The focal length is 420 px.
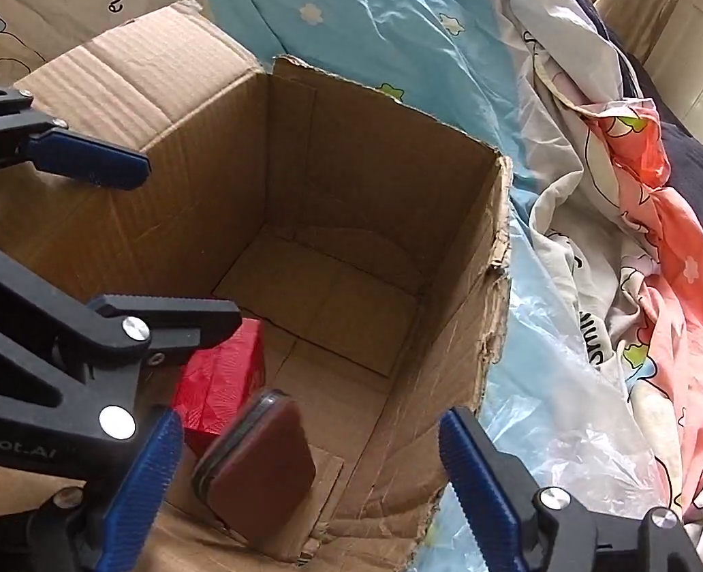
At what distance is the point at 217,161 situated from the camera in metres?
0.234

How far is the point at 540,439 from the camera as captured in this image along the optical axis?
274 mm

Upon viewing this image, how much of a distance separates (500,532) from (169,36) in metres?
0.272

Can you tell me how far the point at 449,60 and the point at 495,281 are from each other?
34.0cm

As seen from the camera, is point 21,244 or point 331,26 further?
point 331,26

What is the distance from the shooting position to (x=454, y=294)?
235mm

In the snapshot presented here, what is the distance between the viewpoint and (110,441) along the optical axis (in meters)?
0.064

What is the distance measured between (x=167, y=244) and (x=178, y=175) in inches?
1.68

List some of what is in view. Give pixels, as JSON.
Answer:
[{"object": "maroon case", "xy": [259, 472]}]

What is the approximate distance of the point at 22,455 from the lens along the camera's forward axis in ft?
0.174

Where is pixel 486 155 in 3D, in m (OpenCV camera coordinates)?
(0.081, -0.077, 0.231)

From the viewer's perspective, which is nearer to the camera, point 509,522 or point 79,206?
point 509,522

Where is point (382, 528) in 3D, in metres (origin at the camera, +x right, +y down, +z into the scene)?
(0.014, 0.095, 0.145)

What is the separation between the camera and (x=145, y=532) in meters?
0.074

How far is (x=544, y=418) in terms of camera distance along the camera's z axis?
28.2 centimetres

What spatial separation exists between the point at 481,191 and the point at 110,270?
0.216 metres

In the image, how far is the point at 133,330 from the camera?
8.7cm

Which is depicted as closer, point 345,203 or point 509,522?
point 509,522
